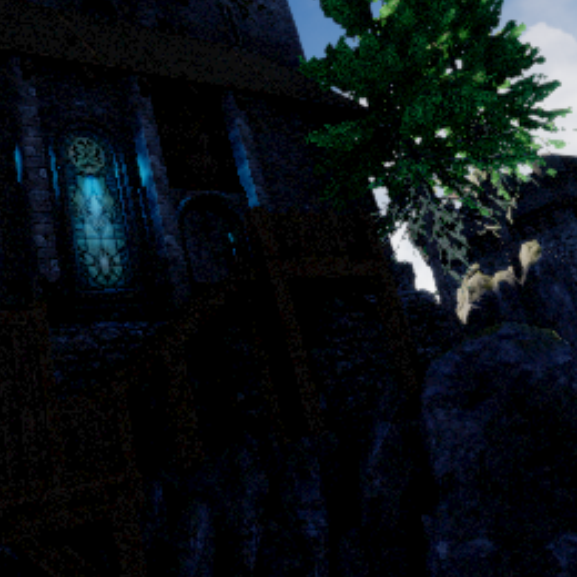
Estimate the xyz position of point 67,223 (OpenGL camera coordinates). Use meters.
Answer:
(-4.58, 1.39, -14.37)

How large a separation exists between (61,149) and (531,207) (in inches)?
1428

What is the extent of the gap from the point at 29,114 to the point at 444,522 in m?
11.0

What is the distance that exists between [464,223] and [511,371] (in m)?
35.6

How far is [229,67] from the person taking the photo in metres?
19.8

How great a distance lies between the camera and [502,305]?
66.5 ft

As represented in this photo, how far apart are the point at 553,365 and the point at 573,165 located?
114ft

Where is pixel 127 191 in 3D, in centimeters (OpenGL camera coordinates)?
(-362, 221, -1557)

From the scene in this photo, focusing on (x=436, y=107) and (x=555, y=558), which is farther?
(x=436, y=107)

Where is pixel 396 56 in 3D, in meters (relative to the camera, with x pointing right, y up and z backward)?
(2.61, 5.65, -16.77)

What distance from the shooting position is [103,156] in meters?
15.5

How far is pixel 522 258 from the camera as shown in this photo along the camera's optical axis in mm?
21781

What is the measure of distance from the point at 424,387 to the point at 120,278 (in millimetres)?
6360

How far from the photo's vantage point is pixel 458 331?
1685 cm

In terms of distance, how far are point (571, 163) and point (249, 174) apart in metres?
33.6

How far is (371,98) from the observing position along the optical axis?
17908mm

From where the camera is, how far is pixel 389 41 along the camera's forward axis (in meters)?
17.4

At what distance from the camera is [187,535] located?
38.8ft

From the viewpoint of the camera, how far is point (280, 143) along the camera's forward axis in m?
19.6
